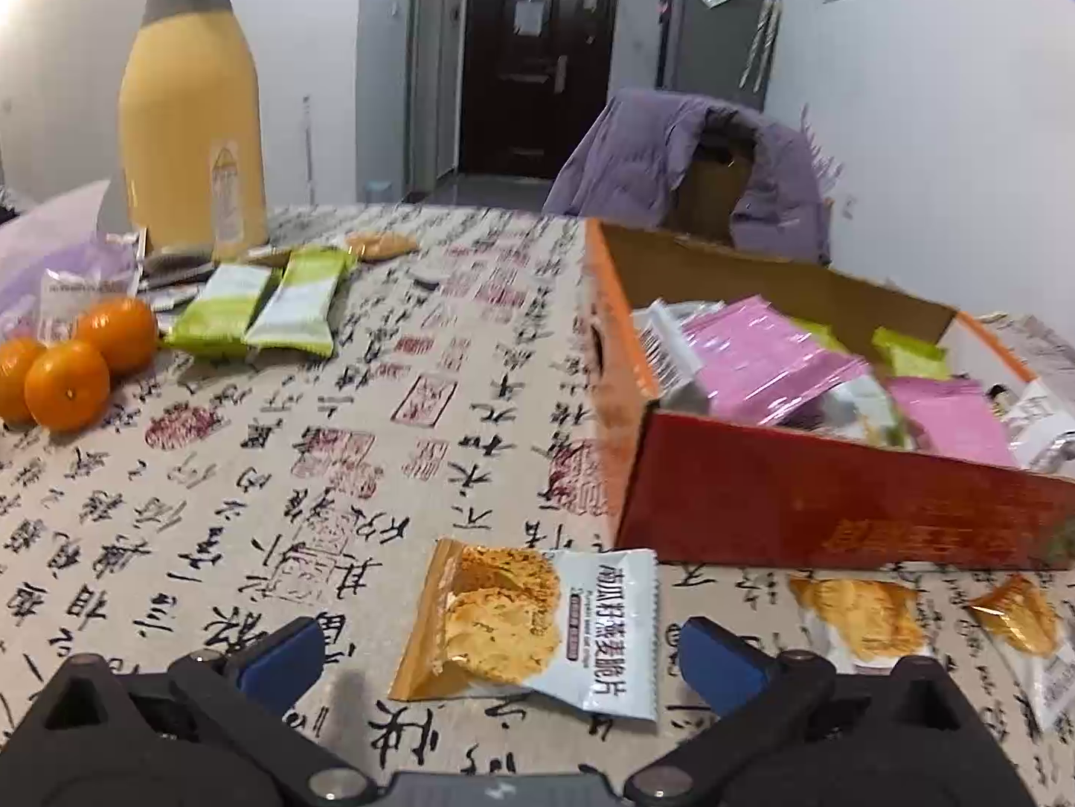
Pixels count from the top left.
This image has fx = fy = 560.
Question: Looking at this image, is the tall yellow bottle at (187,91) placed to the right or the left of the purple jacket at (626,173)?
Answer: left

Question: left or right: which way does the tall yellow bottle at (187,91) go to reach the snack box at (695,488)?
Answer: right

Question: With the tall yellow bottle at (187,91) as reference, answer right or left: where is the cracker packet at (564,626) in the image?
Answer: right

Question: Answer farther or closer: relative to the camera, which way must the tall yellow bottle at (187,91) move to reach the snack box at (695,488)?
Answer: closer

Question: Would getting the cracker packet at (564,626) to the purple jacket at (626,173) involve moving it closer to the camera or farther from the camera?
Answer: farther

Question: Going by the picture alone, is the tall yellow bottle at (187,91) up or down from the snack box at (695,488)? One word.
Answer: up

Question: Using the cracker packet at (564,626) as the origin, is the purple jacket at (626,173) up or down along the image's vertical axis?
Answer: up

